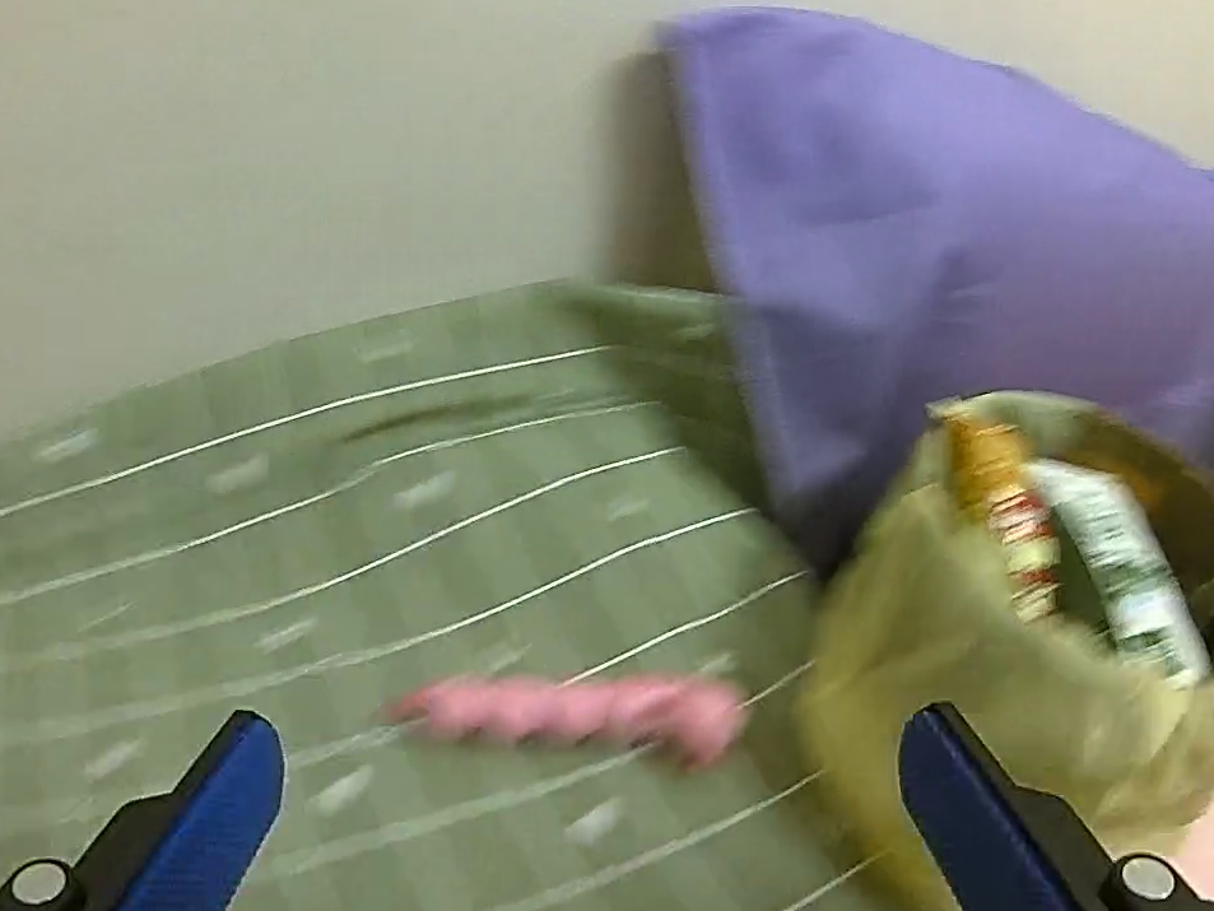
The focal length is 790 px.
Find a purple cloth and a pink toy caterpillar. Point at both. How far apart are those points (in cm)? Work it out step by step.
Purple cloth: at (924, 226), depth ~ 41.5 cm
Pink toy caterpillar: at (691, 715), depth ~ 32.2 cm
Difference in the image plane ~ 30.0 cm
Depth difference = 41.5 - 32.2 = 9.3 cm
Distance = sqrt(difference in the image plane**2 + depth difference**2) = sqrt(30.0**2 + 9.3**2) = 31.4 cm
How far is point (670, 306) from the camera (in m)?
0.432
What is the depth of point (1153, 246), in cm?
56.2
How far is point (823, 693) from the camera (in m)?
0.322
